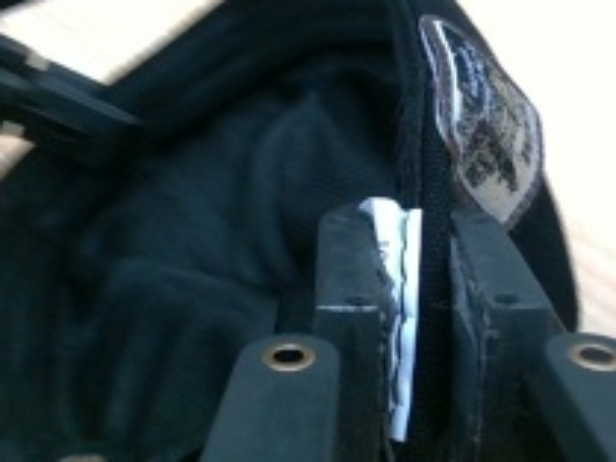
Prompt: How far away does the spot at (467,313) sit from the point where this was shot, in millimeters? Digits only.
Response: 82

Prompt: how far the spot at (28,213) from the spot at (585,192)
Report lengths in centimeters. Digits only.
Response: 21.9

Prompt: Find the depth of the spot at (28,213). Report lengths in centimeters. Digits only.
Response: 24.7

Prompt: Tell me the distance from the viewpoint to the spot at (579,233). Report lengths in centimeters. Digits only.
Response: 24.2

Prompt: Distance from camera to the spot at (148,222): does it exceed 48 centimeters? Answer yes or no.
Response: no

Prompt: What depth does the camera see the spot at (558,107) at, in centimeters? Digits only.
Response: 29.5

